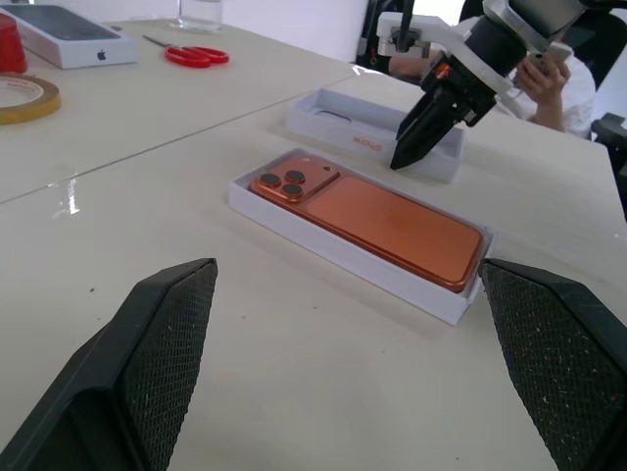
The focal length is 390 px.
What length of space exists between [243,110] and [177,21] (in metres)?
0.396

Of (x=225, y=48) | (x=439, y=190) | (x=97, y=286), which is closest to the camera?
(x=97, y=286)

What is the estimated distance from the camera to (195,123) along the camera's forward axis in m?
0.375

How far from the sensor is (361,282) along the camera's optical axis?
236mm

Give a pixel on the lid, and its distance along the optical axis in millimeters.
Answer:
[338, 110], 466 millimeters

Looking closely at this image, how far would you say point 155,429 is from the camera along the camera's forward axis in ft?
0.214

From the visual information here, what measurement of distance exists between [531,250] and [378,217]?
13.3 centimetres

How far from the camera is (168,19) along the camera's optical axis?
0.708 m

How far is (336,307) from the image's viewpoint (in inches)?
8.46

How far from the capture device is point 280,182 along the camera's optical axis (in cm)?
26.9

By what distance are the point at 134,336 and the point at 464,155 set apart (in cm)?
43.3

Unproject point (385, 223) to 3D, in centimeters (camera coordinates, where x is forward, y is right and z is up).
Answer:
(25.7, 4.8, 0.9)

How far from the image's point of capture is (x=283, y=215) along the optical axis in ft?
0.821

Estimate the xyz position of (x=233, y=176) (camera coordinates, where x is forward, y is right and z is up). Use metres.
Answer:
(0.310, -0.064, 0.049)

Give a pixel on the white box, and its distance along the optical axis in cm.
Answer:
(372, 267), 23.1 cm

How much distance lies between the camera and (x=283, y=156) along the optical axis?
30.5 centimetres

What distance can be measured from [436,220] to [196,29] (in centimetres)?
62.2

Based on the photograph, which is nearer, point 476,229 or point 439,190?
point 476,229

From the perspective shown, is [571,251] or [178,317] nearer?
[178,317]
